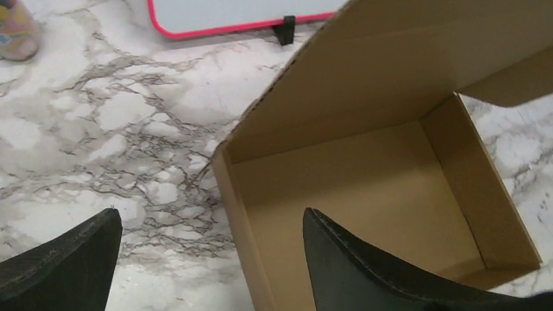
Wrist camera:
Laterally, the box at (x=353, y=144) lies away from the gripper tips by 15 centimetres right.
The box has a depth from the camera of 42 centimetres.
